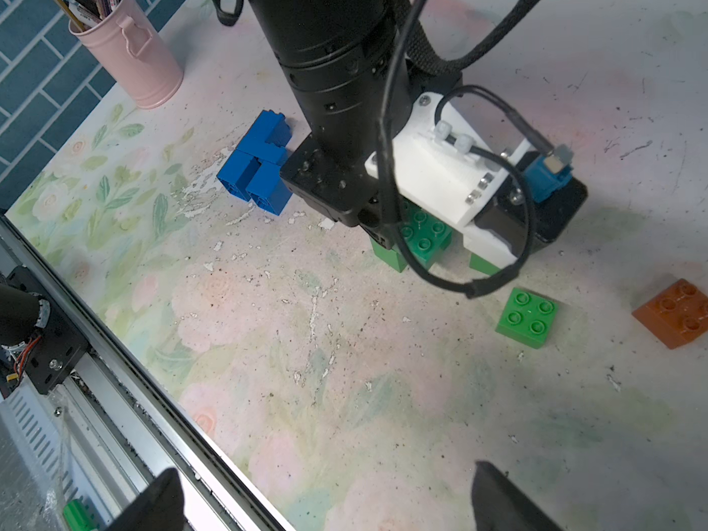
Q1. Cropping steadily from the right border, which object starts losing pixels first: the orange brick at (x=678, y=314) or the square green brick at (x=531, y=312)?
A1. The orange brick.

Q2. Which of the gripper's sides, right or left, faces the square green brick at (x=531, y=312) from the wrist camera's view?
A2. Right.

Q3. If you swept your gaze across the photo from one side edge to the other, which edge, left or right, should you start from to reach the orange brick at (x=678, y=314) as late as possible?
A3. Left.

